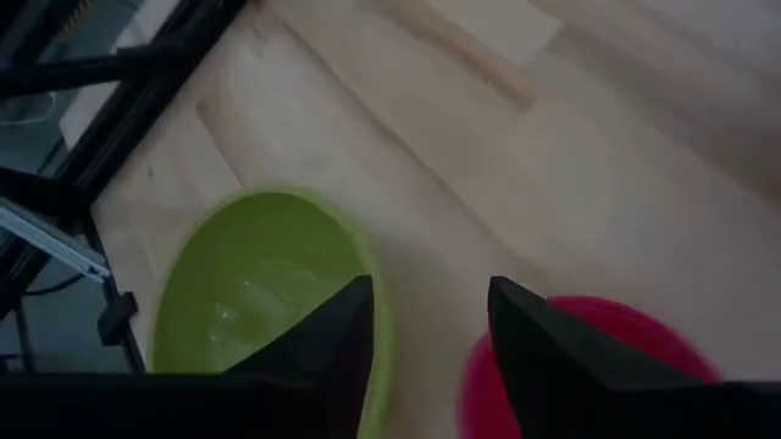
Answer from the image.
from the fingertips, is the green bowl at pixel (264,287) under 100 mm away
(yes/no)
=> no
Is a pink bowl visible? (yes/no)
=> yes
